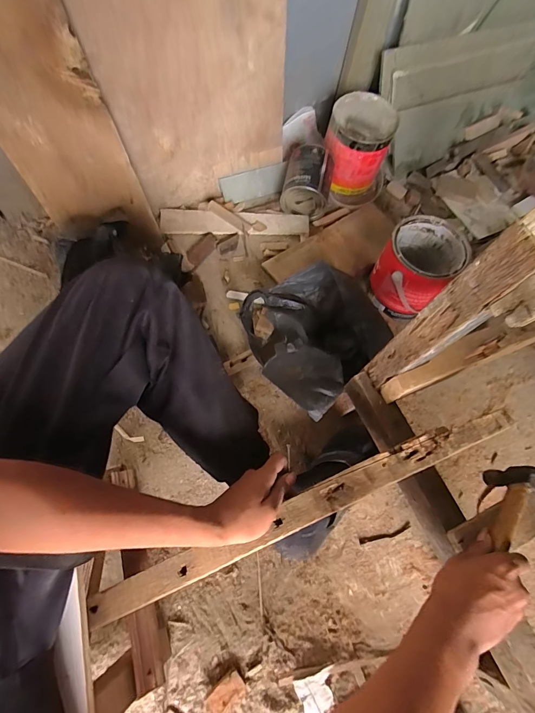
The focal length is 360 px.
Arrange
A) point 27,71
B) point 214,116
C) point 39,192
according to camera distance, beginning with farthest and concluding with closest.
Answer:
point 214,116, point 39,192, point 27,71

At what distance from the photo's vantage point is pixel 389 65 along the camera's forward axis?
0.813 m

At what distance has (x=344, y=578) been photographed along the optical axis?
606 mm

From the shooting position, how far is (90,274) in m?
0.427

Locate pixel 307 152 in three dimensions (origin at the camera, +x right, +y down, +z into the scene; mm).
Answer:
(92, -468, 817)

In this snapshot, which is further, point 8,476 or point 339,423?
point 339,423

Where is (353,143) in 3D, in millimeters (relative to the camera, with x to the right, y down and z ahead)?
(191, -472, 789)

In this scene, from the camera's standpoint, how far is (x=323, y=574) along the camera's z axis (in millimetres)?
617

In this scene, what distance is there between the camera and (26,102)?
0.526 m

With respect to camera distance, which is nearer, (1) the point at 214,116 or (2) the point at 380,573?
(2) the point at 380,573

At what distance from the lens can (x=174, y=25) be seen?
58.5 centimetres

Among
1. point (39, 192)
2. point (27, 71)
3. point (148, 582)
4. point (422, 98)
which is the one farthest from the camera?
point (422, 98)

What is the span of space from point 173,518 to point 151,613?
24.5 cm

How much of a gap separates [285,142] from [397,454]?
869 mm

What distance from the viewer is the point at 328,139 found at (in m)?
0.820

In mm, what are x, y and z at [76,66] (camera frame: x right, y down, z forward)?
(-289, -438, 539)

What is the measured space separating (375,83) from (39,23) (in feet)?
2.389

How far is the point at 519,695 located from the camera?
16.68 inches

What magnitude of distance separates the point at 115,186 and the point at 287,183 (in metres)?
0.375

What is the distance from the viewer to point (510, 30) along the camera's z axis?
89.6 cm

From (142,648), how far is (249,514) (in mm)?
268

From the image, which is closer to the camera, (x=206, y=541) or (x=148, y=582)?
(x=206, y=541)

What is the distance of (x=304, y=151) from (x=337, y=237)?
0.207 metres
